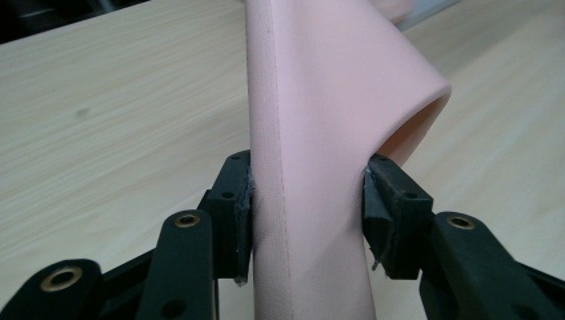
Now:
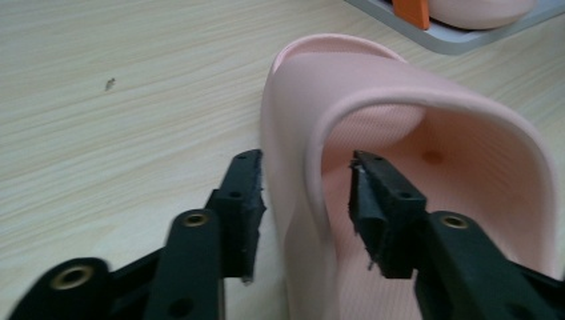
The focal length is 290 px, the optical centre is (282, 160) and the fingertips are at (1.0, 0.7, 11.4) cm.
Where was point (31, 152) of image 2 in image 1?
[24, 175]
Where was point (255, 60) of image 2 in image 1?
[194, 80]
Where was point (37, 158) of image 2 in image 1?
[30, 178]
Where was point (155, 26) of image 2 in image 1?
[110, 61]
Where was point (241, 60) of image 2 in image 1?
[183, 81]
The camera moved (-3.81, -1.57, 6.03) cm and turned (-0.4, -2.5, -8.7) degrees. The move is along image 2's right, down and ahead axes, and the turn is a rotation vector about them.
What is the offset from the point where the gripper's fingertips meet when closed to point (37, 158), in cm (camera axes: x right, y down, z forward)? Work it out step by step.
Same point in image 1: (30, 178)
Lens distortion: small
Corrected for the turn = (30, 178) rotated by (0.4, 2.5, 8.7) degrees = (52, 139)
Parallax in y = 139 - 158 = -19 px
Pixels from centre = 139 - 160 = -21 px
Depth = (focal length * move down - pixels from centre * move ahead) / parallax = (290 * (-1.57) - (-21) * 6.03) / (-19) = (-455.3 - (-126.63)) / (-19) = -328.67 / (-19) = 17.3 cm
Right of the camera: about -14.8 cm
Down from the camera: about -0.1 cm
Offset = (right, down, depth) - fingertips = (-14.8, -0.1, 17.3) - (1.0, 0.7, 11.4) = (-15.8, -0.8, 5.9) cm
Is that point where the fingertips would close? no
